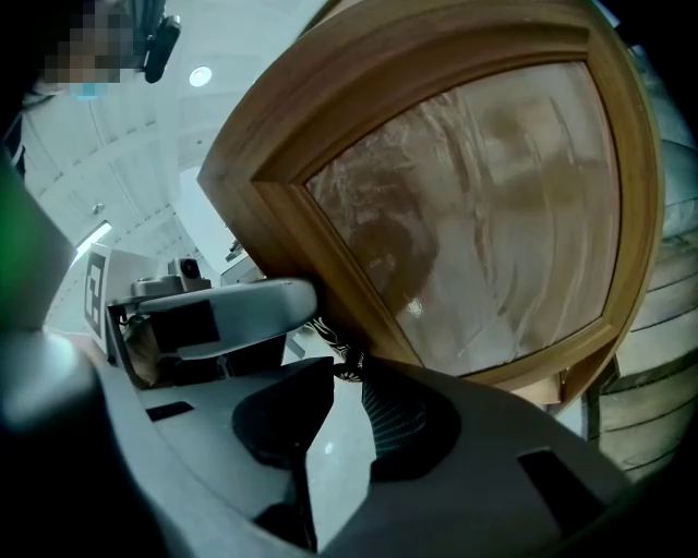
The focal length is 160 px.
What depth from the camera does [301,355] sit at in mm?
1066

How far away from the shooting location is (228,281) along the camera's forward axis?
83.7 centimetres

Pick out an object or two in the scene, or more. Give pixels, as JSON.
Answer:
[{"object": "ornate dark door handle", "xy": [334, 347]}]

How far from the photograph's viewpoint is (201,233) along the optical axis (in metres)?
2.368
